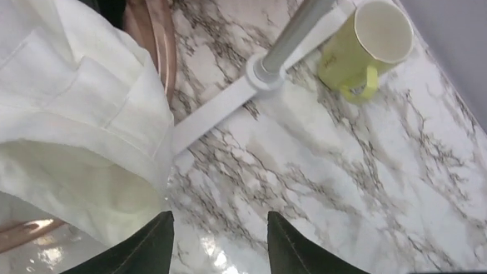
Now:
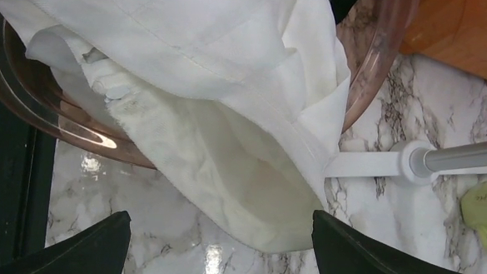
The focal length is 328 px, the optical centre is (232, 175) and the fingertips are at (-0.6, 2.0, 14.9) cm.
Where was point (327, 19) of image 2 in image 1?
[97, 21]
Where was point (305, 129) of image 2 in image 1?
[138, 110]
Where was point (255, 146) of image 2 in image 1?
[93, 160]
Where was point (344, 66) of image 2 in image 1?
[138, 48]
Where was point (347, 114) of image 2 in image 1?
[168, 79]
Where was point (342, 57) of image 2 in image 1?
[133, 43]
